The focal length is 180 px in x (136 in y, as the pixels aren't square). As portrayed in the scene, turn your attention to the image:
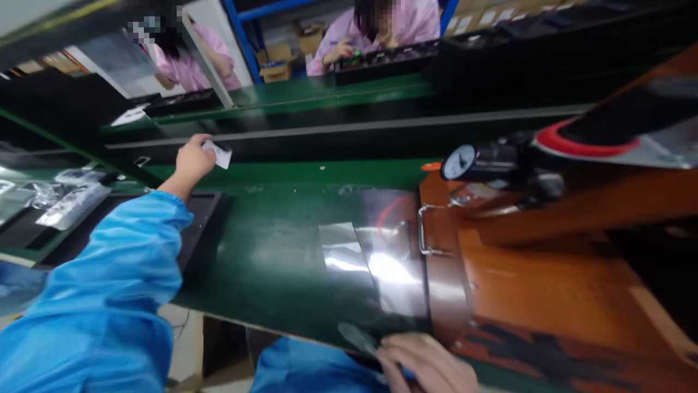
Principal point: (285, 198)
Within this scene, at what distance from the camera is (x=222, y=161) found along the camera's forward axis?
41.7cm

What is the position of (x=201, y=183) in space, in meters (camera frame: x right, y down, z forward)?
(-0.269, -0.064, 0.562)

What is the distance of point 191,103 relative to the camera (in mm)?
949

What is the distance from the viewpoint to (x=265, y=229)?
39.7 cm

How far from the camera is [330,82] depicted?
921mm

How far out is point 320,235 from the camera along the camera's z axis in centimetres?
36.5

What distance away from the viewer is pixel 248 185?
51.7 centimetres

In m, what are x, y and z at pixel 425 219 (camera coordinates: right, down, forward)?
(0.253, 0.048, 0.313)

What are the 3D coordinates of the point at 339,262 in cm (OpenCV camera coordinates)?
(10.1, 15.7, 32.2)

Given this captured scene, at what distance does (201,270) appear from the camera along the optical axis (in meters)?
0.363

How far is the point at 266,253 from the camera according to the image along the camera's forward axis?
36.5cm

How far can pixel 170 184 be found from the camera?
299 millimetres
